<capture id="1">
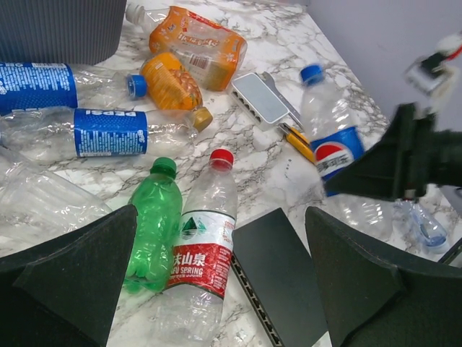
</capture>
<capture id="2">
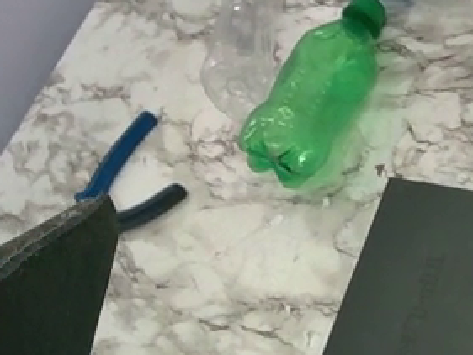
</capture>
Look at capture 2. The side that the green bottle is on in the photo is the right.
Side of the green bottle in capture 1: left.
